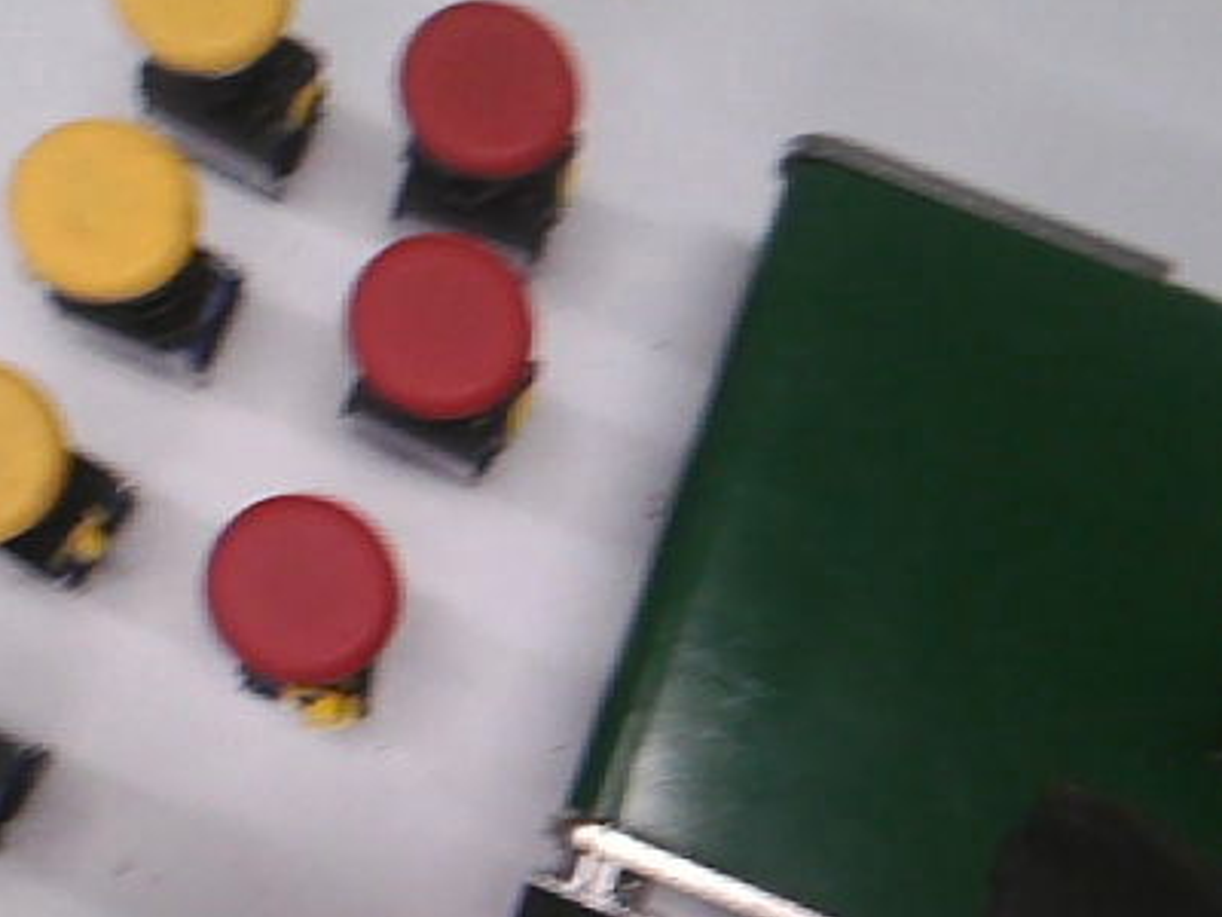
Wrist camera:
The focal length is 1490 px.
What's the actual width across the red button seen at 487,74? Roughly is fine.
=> Just about 4 cm.
